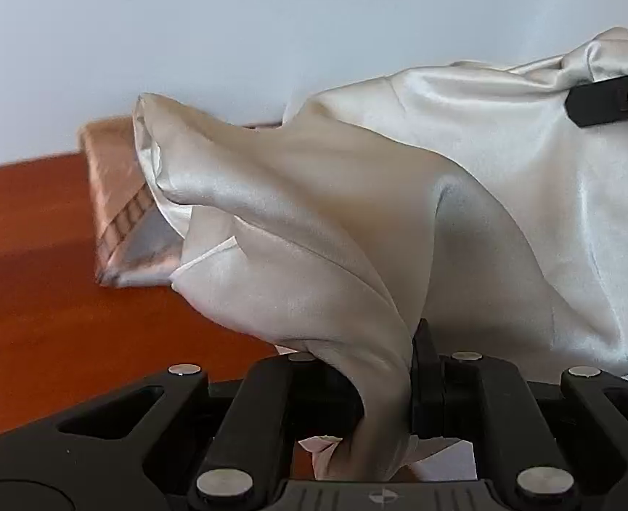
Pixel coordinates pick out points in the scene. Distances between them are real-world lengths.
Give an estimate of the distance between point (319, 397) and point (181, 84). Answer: 16.4 inches
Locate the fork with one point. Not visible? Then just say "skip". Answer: skip
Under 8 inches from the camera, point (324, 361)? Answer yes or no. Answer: Yes
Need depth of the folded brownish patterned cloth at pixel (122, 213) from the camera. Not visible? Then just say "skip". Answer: 14.8 inches
